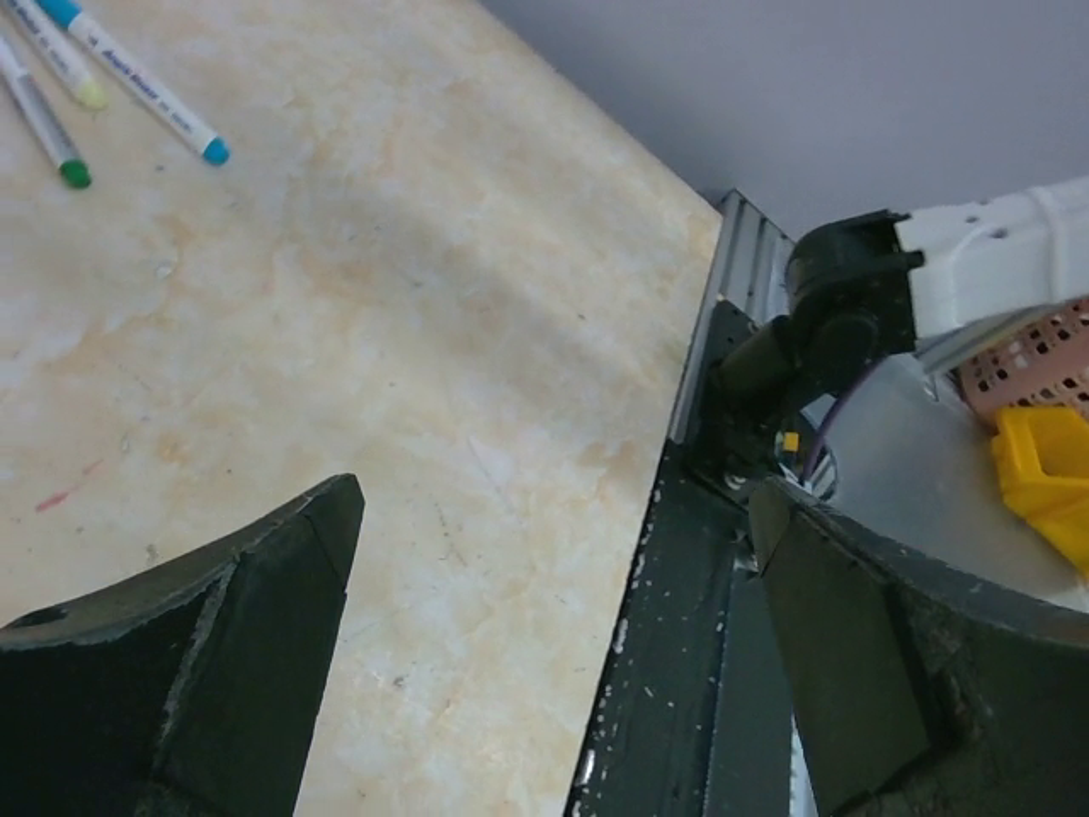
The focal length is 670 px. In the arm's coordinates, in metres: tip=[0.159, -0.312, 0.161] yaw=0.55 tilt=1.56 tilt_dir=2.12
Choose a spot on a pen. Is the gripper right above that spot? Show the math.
Pen: pixel (28, 97)
Spot straight below the gripper: (359, 678)
Gap right in the picture ≈ -0.199 m
Gap up in the picture ≈ 0.204 m
Picture right, in the arm's axes = (cos(yaw), sin(yaw)) = (cos(0.55), sin(0.55)) = (0.853, 0.523)
Picture up, in the arm's axes = (-sin(yaw), cos(yaw)) = (-0.523, 0.853)
Move = gap right × picture right + gap up × picture up = -0.199 × (0.853, 0.523) + 0.204 × (-0.523, 0.853) = (-0.276, 0.070) m
Target = tip + move = (0.159, -0.312) + (-0.276, 0.070) = (-0.117, -0.242) m
Length of the move = √((-0.276)² + 0.070²) = 0.285 m
Lined up (within 0.02 m)? 0.285 ≥ 0.02, so no
